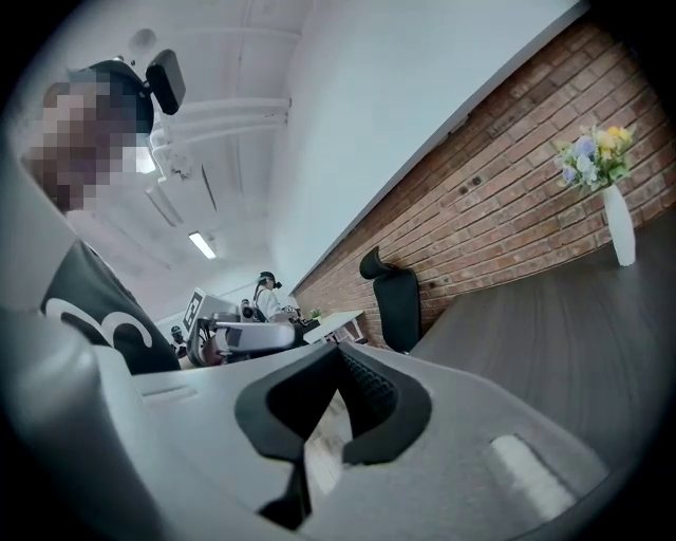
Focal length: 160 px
viewer distance to the spot at pixel (468, 366) - 0.29 m.
the spot at pixel (200, 271) vs the spot at pixel (418, 207) depth delta - 2.40 m.
depth to the spot at pixel (324, 279) - 2.00 m.
sensor-to-spot at pixel (299, 219) distance - 1.72 m.
the spot at pixel (229, 297) ↔ the spot at pixel (200, 271) distance - 0.99 m.
camera-to-spot at pixel (229, 297) distance - 3.40 m.
measured depth of the spot at pixel (304, 185) - 1.38 m.
d(the spot at pixel (418, 207), the spot at pixel (468, 366)) - 0.71 m.
